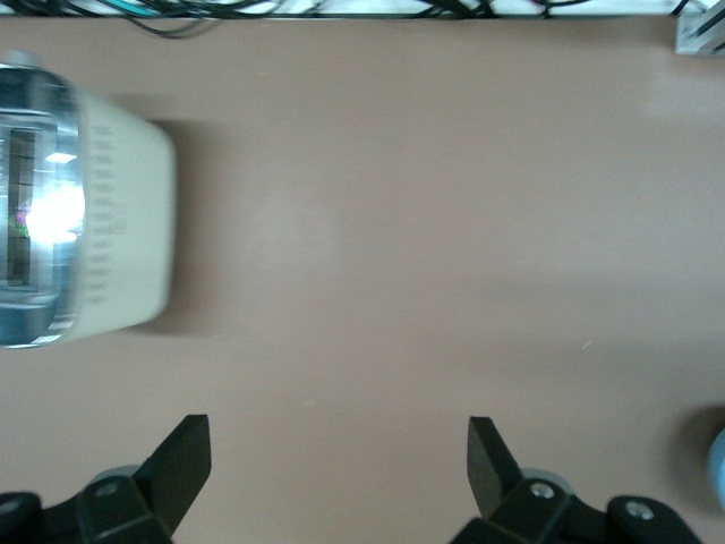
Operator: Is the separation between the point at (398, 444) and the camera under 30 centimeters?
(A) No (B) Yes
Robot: (A)
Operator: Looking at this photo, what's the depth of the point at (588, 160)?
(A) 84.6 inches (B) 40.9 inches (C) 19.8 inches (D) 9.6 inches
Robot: (C)
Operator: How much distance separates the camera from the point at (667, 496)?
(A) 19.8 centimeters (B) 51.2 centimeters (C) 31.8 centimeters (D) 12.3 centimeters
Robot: (B)
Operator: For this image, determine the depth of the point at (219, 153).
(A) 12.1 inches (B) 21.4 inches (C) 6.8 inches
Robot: (B)
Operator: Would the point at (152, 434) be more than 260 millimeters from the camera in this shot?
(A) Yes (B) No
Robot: (A)
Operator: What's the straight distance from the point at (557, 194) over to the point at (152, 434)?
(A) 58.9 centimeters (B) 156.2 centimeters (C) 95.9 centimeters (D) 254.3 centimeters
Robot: (A)
